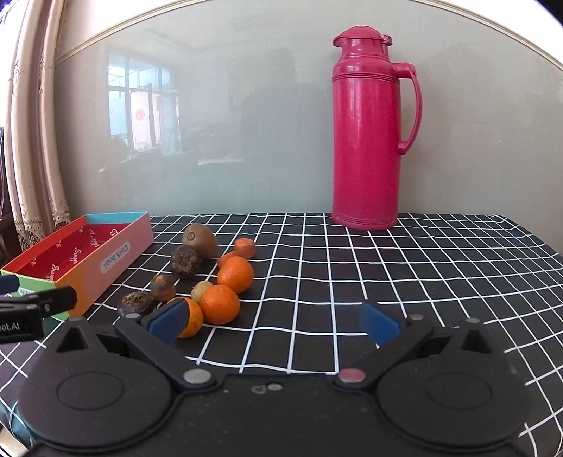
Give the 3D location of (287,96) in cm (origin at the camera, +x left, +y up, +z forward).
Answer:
(-2.5, 31.3, 51.4)

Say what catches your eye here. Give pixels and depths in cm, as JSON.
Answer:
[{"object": "tall pink thermos", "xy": [368, 130], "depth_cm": 41.5}, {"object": "empty red-lined box", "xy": [81, 250], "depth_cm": 42.2}, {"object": "kiwi", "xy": [200, 239], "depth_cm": 35.2}]

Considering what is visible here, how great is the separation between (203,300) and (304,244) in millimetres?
219

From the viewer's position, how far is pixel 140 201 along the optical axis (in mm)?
648

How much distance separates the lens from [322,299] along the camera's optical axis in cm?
29.1

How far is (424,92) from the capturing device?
1.521ft

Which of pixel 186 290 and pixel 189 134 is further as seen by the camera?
pixel 189 134

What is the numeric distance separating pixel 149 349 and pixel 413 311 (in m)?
0.272

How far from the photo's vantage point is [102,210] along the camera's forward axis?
0.674 metres

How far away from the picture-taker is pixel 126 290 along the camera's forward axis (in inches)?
12.12

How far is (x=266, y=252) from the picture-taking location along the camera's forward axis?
1.324 feet

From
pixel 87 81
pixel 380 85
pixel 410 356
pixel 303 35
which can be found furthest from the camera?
pixel 87 81

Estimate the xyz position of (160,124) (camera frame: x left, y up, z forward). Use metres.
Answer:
(0.287, 0.286, 0.563)

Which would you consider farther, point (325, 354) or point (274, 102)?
point (274, 102)

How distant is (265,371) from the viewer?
0.658 ft

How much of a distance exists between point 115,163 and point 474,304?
835 mm

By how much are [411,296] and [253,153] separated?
17.58 inches

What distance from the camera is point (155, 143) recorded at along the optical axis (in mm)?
584
